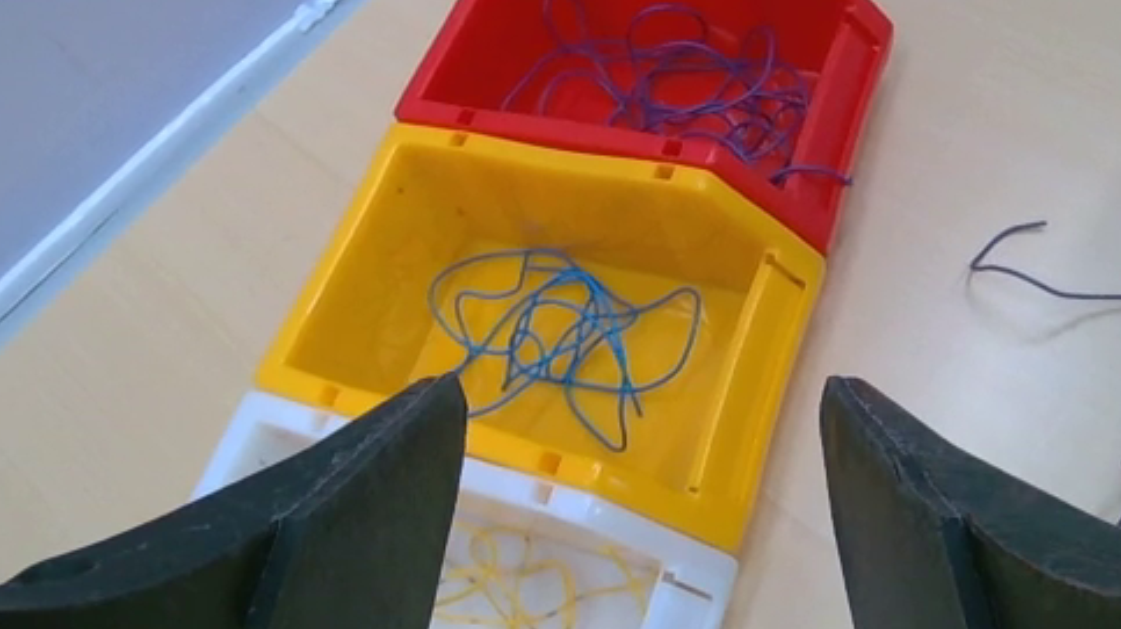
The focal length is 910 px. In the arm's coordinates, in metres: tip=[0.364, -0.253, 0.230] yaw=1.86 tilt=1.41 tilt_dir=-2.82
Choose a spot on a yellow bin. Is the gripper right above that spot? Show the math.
Yellow bin: pixel (444, 198)
Going straight down, the gripper lands at: (783, 621)
Error right in the picture ~ -0.129 m
Error up in the picture ~ 0.170 m
Picture right, in the arm's axes = (cos(yaw), sin(yaw)) = (cos(1.86), sin(1.86)) = (-0.285, 0.958)
Picture up, in the arm's axes = (-sin(yaw), cos(yaw)) = (-0.958, -0.285)
Move = error right * picture right + error up * picture up = -0.129 * (-0.285, 0.958) + 0.170 * (-0.958, -0.285) = (-0.126, -0.172) m
New position = tip + move = (0.364, -0.253) + (-0.126, -0.172) = (0.238, -0.425) m
Length of the move = sqrt((-0.126)**2 + (-0.172)**2) = 0.213 m
Lined up (within 0.02 m)? 0.213 >= 0.02, so no
